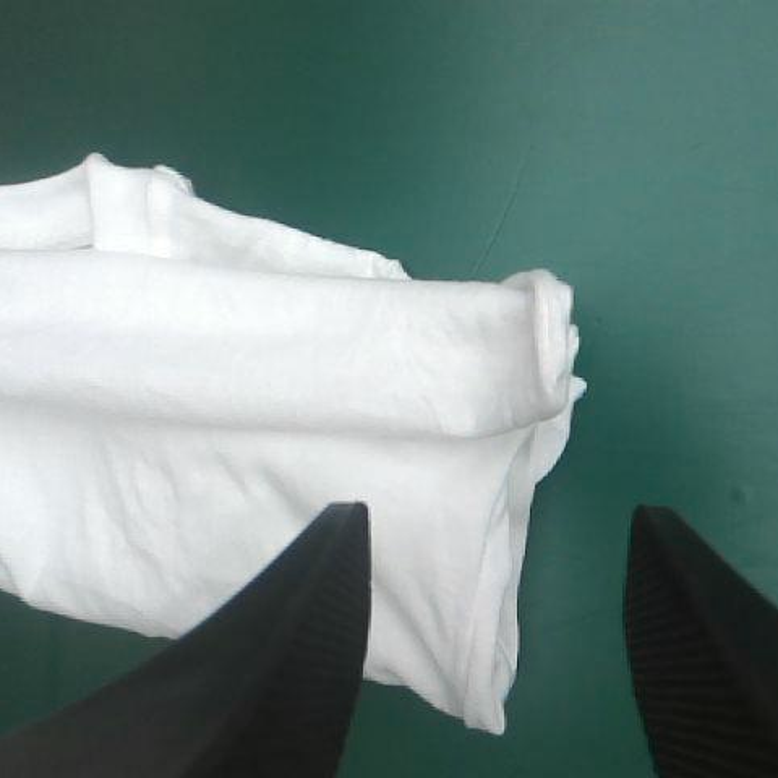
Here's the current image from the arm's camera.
Along the gripper's pointing direction, the fabric located at column 201, row 373 lies ahead of the fingertips by 121mm.
The left/right displacement of the fabric located at column 201, row 373 relative to the tool tip is 88mm to the left.
